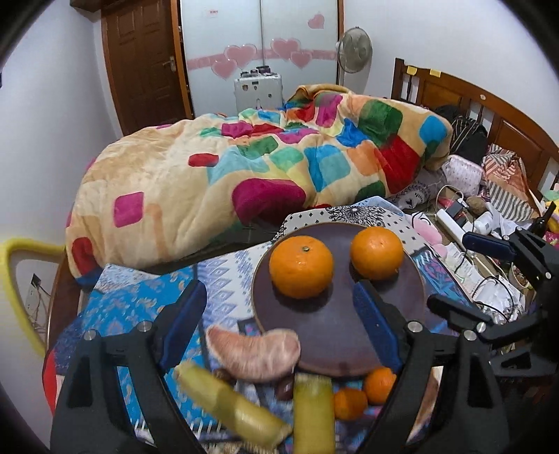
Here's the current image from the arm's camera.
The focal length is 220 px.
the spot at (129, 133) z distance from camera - 193.8 cm
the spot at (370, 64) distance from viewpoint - 134.3 cm
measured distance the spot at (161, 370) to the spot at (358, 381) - 18.2 cm
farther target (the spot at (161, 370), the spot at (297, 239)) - the spot at (297, 239)
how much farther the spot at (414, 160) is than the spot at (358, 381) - 33.7 cm
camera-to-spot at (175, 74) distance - 171.7 cm
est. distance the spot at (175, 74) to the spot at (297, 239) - 252.0 cm
